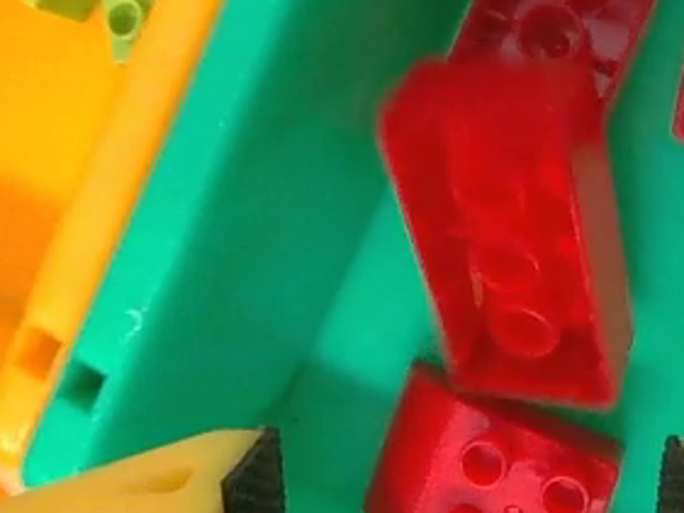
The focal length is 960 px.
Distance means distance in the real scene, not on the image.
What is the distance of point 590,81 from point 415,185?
0.113 feet

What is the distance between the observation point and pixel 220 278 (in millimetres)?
157

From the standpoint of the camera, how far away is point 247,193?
0.151 metres

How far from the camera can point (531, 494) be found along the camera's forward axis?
185mm

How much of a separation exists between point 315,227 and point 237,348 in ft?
0.086

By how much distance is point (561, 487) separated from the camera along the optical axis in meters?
0.184

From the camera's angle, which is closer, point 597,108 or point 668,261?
point 597,108

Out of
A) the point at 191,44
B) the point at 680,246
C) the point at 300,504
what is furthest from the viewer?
the point at 300,504

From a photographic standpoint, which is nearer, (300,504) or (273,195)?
(273,195)

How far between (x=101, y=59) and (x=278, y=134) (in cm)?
10.1

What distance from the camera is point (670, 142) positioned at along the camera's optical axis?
0.187 m

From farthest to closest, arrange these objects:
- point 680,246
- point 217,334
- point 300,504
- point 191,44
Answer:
point 300,504, point 680,246, point 217,334, point 191,44

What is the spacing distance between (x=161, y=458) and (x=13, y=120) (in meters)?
0.176

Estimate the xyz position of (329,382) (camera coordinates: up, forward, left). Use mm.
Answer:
(-27, 216, 2)

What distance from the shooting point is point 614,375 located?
169 millimetres

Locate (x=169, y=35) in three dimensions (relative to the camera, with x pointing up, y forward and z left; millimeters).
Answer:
(33, 144, 26)

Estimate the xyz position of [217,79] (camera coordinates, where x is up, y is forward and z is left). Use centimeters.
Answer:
(2.6, 13.9, 1.8)

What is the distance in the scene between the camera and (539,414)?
0.191 metres

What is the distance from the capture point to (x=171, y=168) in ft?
0.467

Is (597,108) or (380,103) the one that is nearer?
(597,108)

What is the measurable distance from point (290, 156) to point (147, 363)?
1.54 inches

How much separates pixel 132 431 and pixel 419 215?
5.6 centimetres

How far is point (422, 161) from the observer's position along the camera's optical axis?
158mm
